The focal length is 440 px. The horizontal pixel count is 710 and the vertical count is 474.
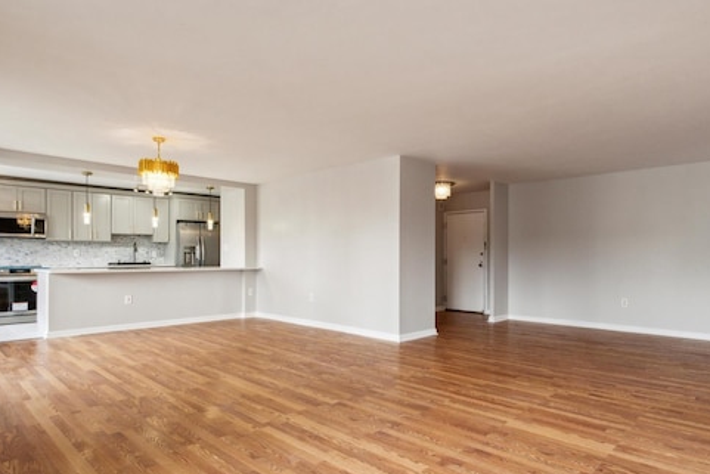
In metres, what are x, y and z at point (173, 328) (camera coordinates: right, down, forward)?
(-2.70, 1.39, 6.76)

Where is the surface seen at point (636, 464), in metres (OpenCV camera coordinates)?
(1.49, 1.20, 2.15)

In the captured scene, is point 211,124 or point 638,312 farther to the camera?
point 638,312

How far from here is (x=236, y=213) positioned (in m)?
8.20

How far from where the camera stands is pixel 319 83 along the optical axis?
3242 millimetres

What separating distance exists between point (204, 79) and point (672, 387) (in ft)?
14.4

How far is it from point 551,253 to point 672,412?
4443mm

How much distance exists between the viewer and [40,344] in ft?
18.4

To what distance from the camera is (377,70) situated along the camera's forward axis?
117 inches

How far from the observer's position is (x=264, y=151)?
5.47 meters

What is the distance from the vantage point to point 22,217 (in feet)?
25.1

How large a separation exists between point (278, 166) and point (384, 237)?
6.20 ft

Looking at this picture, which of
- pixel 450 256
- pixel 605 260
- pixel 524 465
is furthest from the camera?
pixel 450 256

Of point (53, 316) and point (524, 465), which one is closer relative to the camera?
point (524, 465)

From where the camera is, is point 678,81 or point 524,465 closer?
point 524,465

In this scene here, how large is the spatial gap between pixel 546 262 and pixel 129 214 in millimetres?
7813

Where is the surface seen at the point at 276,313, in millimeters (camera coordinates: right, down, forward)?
(-1319, 1327, 7586)

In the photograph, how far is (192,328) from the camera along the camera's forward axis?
6760 millimetres

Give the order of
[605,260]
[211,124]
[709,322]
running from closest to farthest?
[211,124], [709,322], [605,260]

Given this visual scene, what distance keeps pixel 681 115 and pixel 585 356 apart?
257 centimetres

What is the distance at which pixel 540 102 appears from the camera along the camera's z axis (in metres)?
3.52

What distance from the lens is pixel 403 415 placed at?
295 centimetres

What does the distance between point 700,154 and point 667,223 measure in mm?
1070
